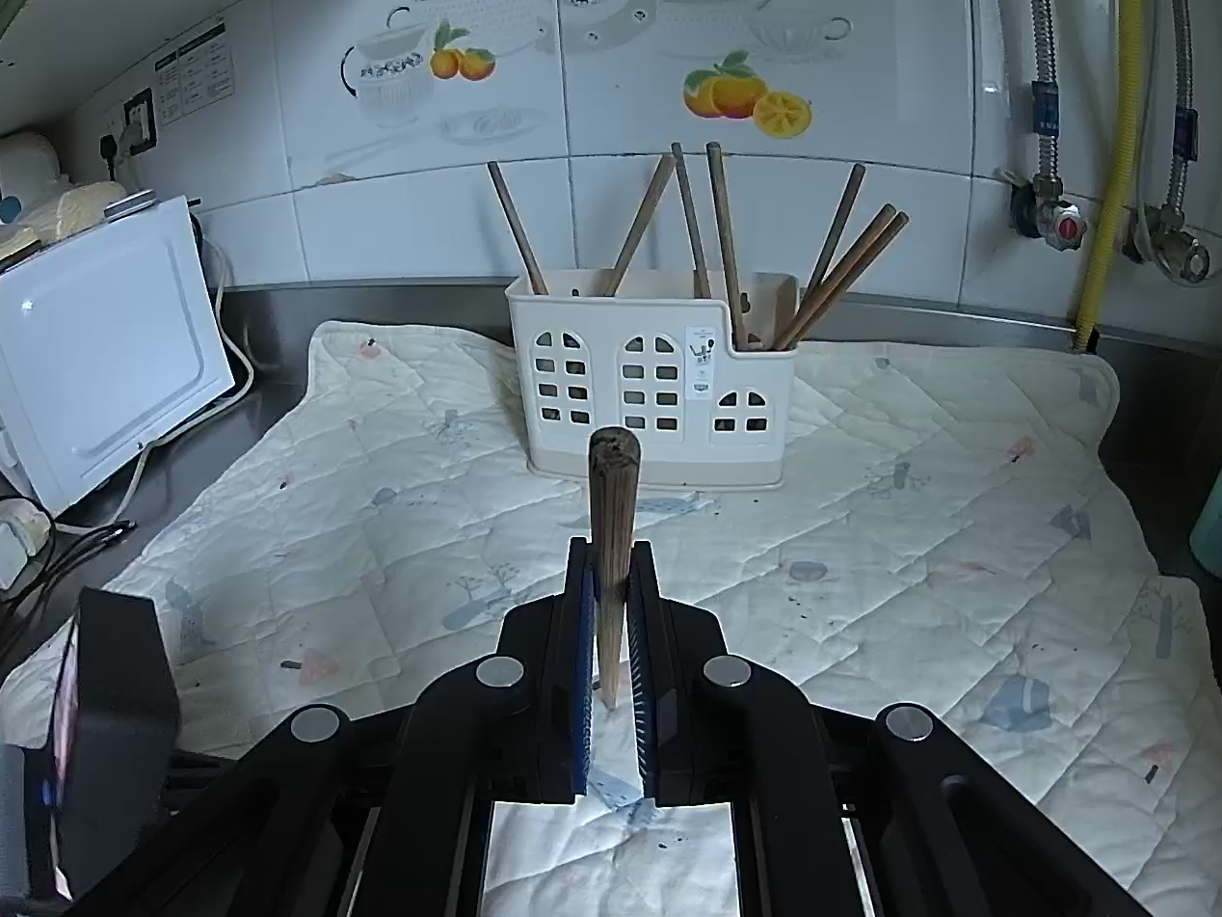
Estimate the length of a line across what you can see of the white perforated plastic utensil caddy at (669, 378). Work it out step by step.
Actual span ≈ 18.6 cm
Edge pixels: (520, 375), (791, 381)
Span in pixels = √((791 - 520)² + (381 - 375)²) = 271 px
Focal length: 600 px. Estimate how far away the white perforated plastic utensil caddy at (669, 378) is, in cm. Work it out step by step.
Distance = focal length × actual span / span in pixels = 600 × 18.6 / 271 = 41.2 cm
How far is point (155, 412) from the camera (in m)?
0.512
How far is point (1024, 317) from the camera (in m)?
0.402
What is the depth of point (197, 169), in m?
0.582
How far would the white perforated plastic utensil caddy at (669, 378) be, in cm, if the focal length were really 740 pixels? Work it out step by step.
Distance = focal length × actual span / span in pixels = 740 × 18.6 / 271 = 50.8 cm
